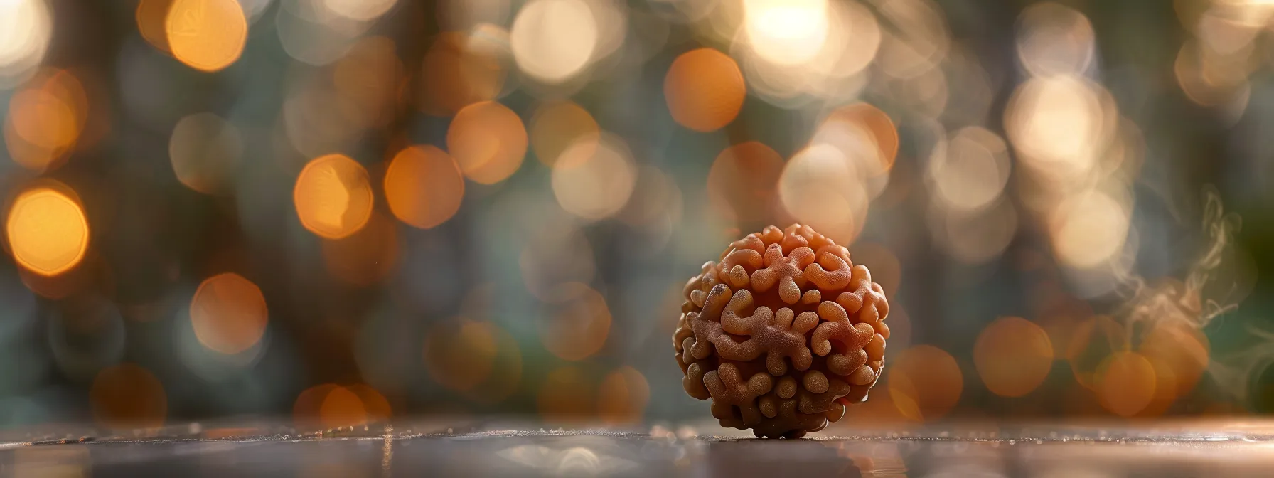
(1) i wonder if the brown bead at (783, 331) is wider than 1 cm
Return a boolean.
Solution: True
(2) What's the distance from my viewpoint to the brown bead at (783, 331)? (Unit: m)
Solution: The depth is 0.111 m.
